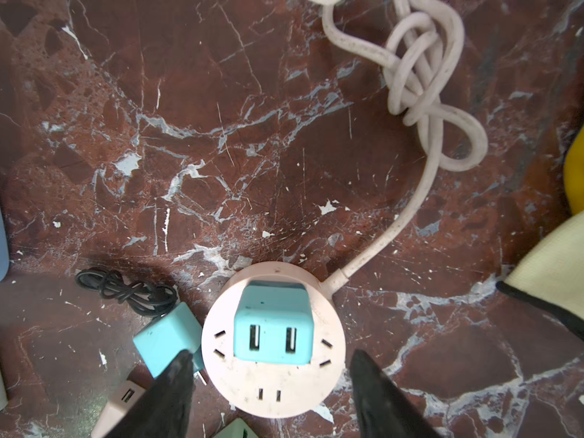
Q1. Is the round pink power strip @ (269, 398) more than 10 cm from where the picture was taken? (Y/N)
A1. Y

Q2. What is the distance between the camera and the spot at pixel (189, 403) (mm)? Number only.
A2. 87

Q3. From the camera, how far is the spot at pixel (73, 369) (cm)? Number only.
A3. 19.9

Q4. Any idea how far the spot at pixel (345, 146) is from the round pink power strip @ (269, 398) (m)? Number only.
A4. 0.179

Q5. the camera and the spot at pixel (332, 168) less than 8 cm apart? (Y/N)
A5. N

